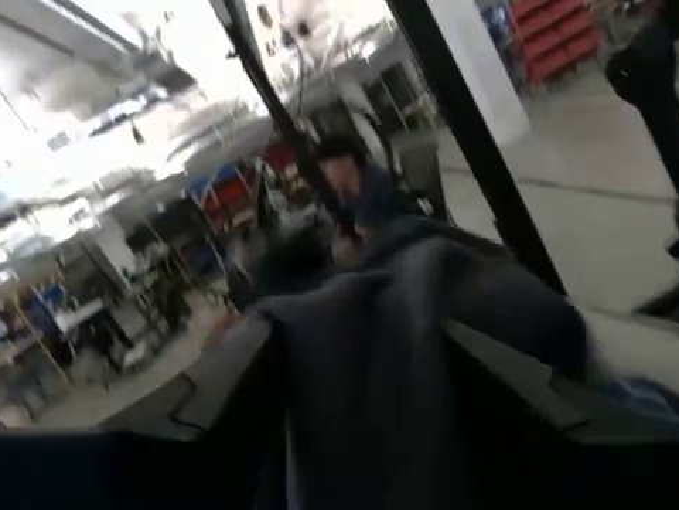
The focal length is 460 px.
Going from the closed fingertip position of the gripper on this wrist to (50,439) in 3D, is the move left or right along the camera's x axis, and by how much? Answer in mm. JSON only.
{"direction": "left", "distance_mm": 26}

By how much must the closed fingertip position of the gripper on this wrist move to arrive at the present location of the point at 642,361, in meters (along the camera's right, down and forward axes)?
(0.281, 0.081, 0.331)

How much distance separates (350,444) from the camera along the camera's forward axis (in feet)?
0.296

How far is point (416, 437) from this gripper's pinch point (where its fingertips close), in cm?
2.7

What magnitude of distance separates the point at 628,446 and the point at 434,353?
48mm

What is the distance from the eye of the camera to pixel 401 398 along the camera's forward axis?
93 millimetres

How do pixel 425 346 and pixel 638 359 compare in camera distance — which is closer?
pixel 425 346

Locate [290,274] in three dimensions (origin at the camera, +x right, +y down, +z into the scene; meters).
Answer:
(-0.033, 0.013, 0.308)

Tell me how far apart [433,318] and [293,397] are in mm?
35

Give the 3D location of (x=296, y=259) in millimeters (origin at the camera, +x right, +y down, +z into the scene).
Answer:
(-30, 4, 316)

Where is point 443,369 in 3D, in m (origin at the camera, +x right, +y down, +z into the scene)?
(0.021, 0.023, 0.094)

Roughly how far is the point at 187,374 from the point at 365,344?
40 mm

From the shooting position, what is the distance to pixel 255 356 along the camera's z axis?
0.080 meters

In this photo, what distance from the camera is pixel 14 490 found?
0.108 ft

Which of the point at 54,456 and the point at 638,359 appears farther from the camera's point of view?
the point at 638,359

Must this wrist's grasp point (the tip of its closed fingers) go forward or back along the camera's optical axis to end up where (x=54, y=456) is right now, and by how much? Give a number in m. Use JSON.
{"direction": "back", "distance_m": 0.078}

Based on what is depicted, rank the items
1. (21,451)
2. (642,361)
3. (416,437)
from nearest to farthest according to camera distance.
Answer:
(21,451), (416,437), (642,361)

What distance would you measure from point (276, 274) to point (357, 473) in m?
0.223

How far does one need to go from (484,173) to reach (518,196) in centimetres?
6.0

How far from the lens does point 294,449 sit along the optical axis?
0.299ft

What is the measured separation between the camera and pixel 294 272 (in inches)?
12.20

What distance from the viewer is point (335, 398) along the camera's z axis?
3.65 inches

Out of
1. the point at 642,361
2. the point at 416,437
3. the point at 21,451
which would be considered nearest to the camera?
the point at 21,451

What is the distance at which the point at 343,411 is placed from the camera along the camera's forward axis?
92mm

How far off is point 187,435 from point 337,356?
4.5 cm

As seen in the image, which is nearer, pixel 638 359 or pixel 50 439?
pixel 50 439

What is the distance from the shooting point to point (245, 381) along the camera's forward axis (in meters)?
0.072
